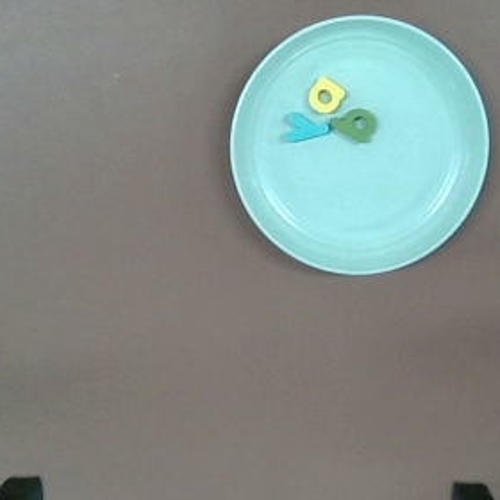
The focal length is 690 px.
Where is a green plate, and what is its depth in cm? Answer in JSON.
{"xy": [384, 199], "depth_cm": 56.3}
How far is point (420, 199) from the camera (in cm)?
56.2
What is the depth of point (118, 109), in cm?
55.5
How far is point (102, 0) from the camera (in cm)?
53.6
